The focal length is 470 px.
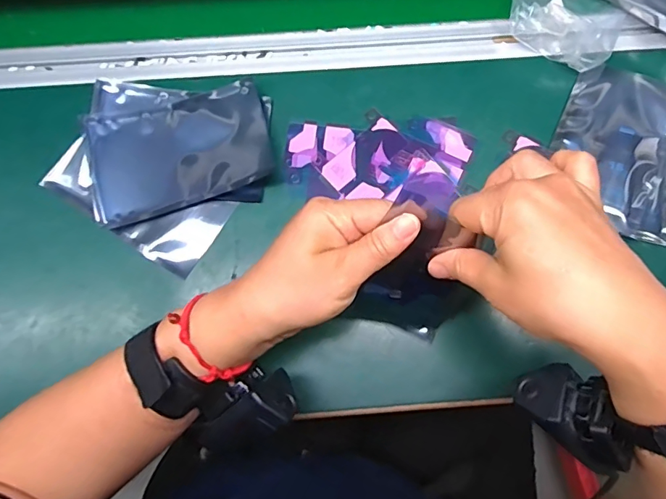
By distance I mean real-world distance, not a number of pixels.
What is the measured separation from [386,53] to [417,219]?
0.770 ft

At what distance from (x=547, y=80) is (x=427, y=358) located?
0.902 feet

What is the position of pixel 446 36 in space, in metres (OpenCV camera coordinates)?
(0.107, -0.201, 0.425)

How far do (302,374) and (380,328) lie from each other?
2.76 inches

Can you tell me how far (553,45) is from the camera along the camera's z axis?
15.69 inches

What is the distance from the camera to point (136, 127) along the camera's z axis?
1.357 feet

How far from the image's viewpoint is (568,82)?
0.405m

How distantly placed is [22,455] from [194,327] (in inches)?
5.17

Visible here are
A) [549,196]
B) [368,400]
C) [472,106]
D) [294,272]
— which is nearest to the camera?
[549,196]

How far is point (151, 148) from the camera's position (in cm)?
40.9

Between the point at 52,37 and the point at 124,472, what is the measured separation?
38.9cm

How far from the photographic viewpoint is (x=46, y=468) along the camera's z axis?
0.988ft

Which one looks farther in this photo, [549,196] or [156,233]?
[156,233]

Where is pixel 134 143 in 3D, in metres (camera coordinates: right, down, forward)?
(-0.166, -0.091, 0.411)

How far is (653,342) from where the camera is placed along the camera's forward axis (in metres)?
0.190

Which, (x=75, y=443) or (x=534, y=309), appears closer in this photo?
(x=534, y=309)

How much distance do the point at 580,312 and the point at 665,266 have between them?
237mm

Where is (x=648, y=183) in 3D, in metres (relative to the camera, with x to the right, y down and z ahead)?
(0.269, -0.056, 0.375)

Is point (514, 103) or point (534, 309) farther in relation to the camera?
point (514, 103)

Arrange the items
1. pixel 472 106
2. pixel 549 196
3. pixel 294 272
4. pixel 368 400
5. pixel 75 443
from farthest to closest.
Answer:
pixel 472 106, pixel 368 400, pixel 75 443, pixel 294 272, pixel 549 196

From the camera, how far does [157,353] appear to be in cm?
28.8

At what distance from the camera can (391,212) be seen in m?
0.266

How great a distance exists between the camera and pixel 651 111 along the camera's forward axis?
1.265 feet
